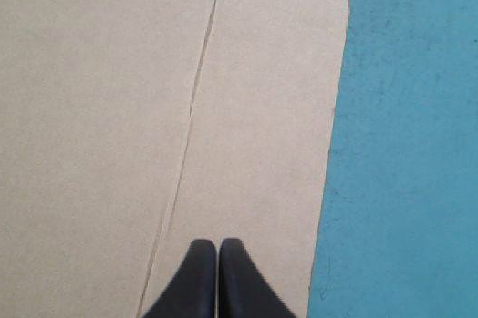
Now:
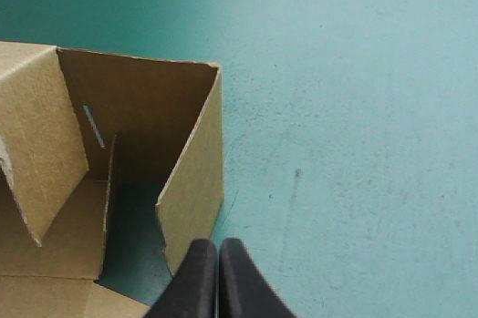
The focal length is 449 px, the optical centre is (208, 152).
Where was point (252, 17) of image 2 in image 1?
out of view
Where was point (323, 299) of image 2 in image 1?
[321, 164]
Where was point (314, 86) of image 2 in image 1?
out of view
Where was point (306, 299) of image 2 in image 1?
[301, 164]
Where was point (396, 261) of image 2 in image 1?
[413, 119]
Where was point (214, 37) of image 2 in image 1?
out of view
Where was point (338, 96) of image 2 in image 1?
out of view
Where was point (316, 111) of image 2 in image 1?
out of view
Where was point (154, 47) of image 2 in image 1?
out of view
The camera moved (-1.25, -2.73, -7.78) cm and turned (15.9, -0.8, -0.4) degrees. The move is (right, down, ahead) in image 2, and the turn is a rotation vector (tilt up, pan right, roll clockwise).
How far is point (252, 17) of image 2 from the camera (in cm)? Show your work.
Match in image 1: out of view, so can't triangulate
Estimated depth ≈ 57.0 cm
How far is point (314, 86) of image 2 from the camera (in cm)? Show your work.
Match in image 1: out of view, so can't triangulate
Estimated depth ≈ 50.3 cm
